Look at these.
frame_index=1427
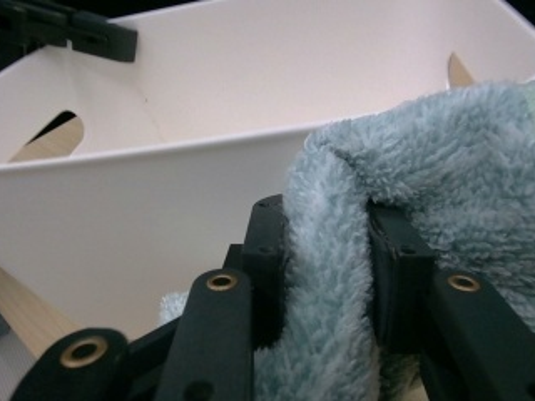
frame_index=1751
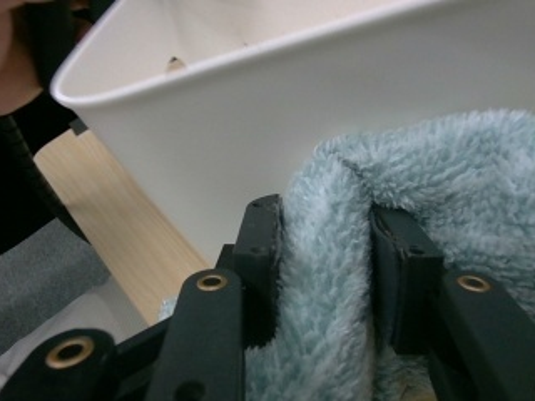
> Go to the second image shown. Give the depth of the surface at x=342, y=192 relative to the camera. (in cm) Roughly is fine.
Roughly 8 cm.
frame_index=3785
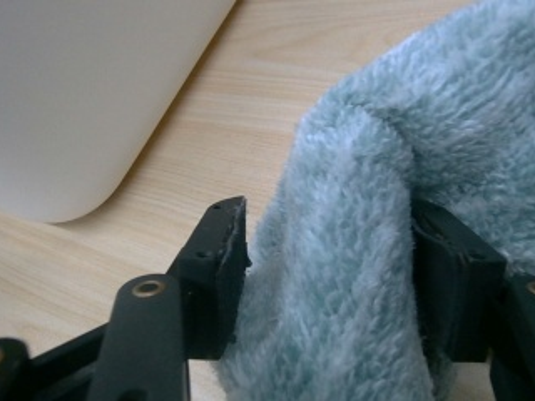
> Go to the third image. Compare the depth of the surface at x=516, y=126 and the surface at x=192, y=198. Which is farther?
The surface at x=192, y=198.
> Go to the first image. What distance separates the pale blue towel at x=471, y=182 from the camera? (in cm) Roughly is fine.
Roughly 8 cm.
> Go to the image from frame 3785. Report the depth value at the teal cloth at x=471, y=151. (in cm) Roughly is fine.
Roughly 8 cm.
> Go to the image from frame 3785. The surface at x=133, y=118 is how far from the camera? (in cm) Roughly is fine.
Roughly 19 cm.
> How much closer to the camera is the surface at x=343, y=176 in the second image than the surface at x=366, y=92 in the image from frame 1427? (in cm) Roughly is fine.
20 cm.
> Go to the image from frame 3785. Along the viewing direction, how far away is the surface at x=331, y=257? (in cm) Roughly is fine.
Roughly 7 cm.
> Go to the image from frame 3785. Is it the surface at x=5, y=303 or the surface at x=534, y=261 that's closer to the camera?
The surface at x=534, y=261.
